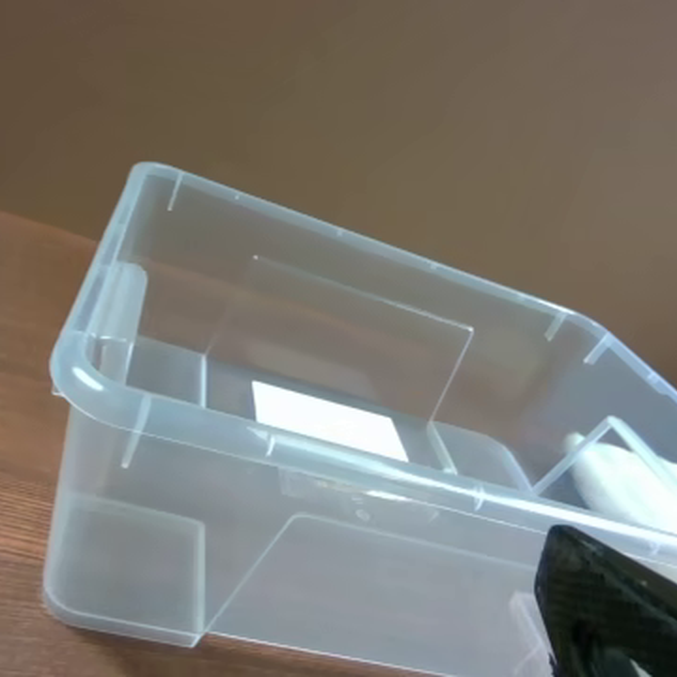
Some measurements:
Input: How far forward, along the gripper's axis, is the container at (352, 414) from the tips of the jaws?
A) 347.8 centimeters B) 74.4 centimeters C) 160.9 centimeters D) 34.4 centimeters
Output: D
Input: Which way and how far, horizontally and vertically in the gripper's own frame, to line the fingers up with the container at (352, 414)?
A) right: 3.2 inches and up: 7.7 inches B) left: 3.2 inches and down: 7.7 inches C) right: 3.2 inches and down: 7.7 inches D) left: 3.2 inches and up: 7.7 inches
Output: C
